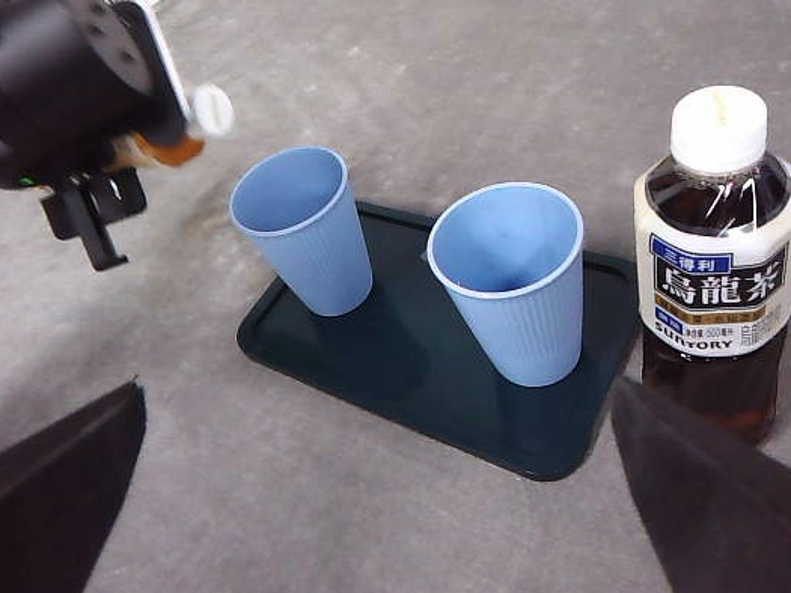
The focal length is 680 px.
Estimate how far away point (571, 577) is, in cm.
34.3
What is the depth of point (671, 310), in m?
0.286
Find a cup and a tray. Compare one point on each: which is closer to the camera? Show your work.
Cup: at (505, 247), depth ≈ 41.4 cm
Tray: at (401, 357), depth ≈ 45.8 cm
Compare the depths: 41.4 < 45.8
Closer: cup
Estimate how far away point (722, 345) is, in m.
0.287
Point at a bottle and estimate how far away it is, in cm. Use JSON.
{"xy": [719, 209], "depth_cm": 24.7}
